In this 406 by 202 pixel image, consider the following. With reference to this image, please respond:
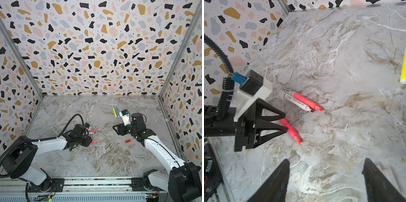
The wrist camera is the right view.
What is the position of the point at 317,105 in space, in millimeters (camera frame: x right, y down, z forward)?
(38, 11, 322)

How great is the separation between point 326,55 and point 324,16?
0.763 feet

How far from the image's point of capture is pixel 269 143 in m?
0.365

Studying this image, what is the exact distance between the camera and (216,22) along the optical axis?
603 mm

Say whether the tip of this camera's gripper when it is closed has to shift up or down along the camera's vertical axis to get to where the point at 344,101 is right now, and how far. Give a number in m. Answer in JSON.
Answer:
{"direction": "up", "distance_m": 0.049}

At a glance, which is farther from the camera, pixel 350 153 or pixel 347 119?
pixel 347 119

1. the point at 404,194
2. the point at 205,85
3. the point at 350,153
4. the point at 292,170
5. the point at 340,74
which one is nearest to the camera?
the point at 404,194

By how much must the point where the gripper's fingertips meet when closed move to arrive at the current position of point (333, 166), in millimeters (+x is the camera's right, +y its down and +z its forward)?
(44, 82, 145)

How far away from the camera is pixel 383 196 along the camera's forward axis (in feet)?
0.183

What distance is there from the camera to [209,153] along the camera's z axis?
49.5 cm

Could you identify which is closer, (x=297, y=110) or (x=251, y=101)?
(x=251, y=101)

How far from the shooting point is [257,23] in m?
0.689

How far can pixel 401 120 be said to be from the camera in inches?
7.67

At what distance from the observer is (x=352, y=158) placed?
22.2 cm

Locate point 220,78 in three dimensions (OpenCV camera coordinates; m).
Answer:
(-0.422, -0.108, 0.682)

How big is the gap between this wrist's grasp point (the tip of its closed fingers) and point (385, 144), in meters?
0.177

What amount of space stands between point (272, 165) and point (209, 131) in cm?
16.1

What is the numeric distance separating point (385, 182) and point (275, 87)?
443mm

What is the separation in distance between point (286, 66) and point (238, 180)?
382 millimetres

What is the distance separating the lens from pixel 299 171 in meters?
0.278

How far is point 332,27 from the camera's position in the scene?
1.415 ft

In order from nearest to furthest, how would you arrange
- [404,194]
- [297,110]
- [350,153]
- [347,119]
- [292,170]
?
[404,194]
[350,153]
[347,119]
[292,170]
[297,110]

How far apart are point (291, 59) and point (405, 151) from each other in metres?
0.456

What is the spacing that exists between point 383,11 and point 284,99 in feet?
1.403

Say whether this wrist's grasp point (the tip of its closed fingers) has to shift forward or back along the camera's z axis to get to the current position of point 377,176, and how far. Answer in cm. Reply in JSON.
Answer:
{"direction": "back", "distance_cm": 2.8}

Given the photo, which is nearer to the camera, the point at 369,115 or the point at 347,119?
the point at 369,115

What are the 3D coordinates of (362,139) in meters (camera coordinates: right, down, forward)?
(0.122, 0.077, 0.224)
